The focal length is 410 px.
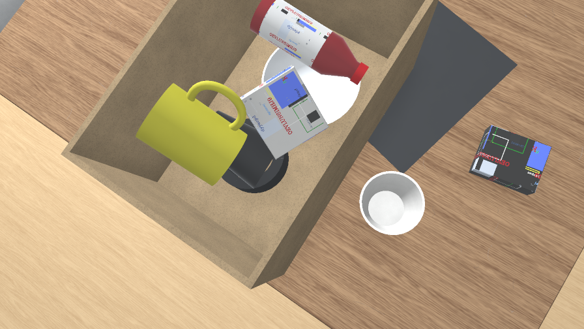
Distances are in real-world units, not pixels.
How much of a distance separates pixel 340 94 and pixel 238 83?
0.559 ft

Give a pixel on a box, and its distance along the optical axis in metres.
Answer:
(510,160), 0.577 metres

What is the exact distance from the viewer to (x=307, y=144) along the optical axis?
0.644 metres

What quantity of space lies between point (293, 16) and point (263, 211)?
0.943ft

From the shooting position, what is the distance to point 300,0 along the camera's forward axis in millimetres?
648

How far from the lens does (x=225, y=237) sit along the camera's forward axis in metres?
0.557

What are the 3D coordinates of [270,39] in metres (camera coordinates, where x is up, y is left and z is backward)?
(0.177, 0.031, -0.579)

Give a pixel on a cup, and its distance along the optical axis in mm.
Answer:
(392, 203), 609 mm

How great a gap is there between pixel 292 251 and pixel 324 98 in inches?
9.82

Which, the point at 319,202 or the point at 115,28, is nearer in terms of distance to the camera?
the point at 319,202

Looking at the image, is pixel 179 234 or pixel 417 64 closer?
pixel 179 234

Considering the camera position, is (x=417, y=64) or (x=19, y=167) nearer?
(x=417, y=64)

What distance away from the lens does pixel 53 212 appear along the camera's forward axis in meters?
1.357

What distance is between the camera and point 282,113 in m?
0.486

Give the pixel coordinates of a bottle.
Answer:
(306, 40)

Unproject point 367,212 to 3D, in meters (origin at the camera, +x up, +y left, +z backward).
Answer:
(-0.070, -0.110, -0.595)

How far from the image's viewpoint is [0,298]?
1.321 metres

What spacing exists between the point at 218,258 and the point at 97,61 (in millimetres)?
503

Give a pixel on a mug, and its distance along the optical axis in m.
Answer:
(195, 130), 0.444 m

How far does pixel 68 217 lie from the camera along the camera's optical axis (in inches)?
53.00

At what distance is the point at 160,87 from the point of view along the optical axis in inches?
21.01
